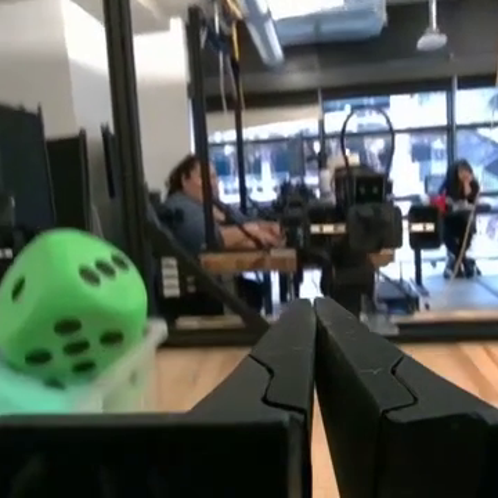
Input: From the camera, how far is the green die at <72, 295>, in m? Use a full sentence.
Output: The distance from the camera to the green die at <72, 295> is 0.285 metres.
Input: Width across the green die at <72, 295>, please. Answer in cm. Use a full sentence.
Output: The green die at <72, 295> has a width of 10.4 centimetres.
